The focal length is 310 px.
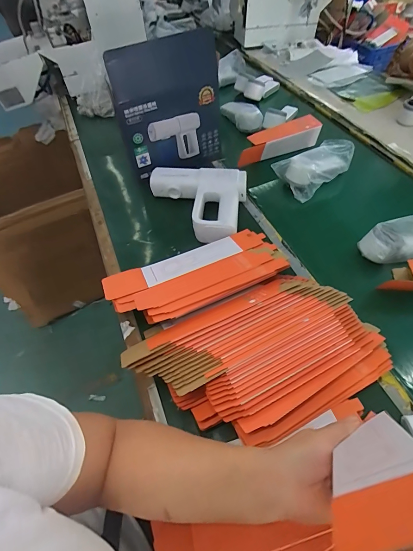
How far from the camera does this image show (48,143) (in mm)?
1240

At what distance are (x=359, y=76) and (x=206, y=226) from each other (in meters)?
0.958

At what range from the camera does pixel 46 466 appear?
24.4 cm

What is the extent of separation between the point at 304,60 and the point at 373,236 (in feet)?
3.088

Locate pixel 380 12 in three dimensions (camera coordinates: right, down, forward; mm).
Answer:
(1191, -1797, 2074)

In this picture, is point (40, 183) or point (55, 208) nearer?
point (55, 208)

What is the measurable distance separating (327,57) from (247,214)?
867mm

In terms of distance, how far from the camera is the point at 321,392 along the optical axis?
412mm

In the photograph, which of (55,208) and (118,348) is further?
(118,348)

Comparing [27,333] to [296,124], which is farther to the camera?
[27,333]

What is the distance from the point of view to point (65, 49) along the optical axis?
0.964m

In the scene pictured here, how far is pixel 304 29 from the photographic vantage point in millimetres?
1239

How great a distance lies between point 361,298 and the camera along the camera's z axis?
1.814ft

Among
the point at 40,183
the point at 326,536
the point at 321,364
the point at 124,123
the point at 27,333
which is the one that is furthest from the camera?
the point at 27,333

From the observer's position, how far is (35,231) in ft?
3.316

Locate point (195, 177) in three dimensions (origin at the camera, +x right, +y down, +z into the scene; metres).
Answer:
(-0.025, -0.217, 0.686)

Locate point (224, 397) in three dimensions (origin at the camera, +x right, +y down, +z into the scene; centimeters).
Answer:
(2.2, 15.1, 38.9)

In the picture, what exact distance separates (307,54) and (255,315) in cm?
117.8

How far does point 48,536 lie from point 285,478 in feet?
0.625

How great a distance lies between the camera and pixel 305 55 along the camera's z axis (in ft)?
3.785

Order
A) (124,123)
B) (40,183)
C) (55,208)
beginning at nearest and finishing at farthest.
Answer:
(124,123) → (55,208) → (40,183)

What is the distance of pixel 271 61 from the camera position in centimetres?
123.8

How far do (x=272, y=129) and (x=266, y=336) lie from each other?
59.6cm
